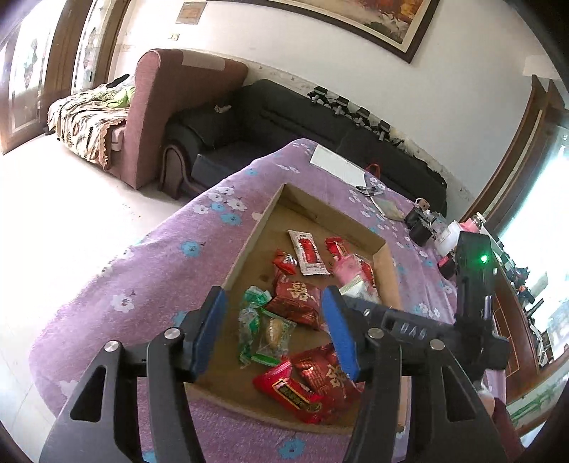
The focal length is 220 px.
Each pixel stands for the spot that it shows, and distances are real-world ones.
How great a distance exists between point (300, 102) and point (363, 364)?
5.529ft

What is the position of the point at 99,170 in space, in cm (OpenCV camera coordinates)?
(-130.2, -47.2, 119.7)

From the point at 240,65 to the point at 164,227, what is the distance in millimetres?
1757

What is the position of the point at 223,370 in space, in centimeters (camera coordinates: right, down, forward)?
(-4.1, 11.0, 15.0)

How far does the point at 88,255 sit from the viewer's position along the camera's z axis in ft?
2.648

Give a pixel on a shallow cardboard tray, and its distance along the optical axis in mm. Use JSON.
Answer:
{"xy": [248, 246], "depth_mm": 227}

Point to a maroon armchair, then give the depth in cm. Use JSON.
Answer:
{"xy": [166, 107], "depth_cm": 100.0}

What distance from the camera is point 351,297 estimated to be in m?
0.204

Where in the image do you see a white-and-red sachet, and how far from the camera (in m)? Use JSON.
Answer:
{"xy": [308, 253], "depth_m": 0.274}

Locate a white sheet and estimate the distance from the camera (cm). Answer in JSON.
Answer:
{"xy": [338, 166], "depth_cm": 63.7}

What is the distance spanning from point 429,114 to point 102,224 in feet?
7.935

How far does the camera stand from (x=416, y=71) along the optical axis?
1.097 meters

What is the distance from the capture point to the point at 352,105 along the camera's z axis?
4.588 feet

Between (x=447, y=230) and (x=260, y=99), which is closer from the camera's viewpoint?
(x=447, y=230)

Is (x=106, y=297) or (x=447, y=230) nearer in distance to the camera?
(x=106, y=297)

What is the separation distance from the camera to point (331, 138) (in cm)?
142.4

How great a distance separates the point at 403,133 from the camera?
1.408 meters

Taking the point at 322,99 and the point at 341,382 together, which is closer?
the point at 341,382

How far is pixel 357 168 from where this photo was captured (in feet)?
2.308

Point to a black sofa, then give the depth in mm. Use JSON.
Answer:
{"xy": [285, 114], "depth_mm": 1427}

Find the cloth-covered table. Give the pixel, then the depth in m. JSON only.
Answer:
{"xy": [142, 278], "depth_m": 0.170}

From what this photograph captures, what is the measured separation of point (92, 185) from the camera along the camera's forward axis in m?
1.089

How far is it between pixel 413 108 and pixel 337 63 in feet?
2.296
